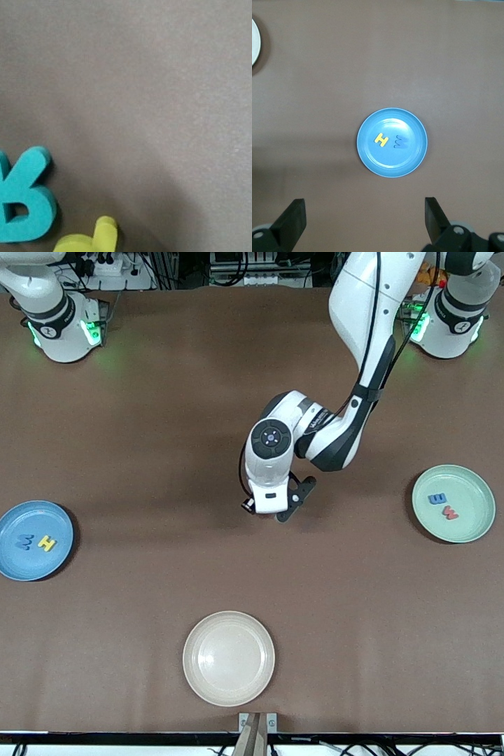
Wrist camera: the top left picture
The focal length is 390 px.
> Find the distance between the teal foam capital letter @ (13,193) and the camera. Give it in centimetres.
about 13.7 centimetres
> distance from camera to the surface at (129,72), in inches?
about 5.4 inches
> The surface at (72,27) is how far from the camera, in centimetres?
about 13.4 centimetres
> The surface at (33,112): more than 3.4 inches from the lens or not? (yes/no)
yes
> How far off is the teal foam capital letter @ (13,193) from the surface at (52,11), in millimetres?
about 64 millimetres
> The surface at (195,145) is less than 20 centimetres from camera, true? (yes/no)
yes
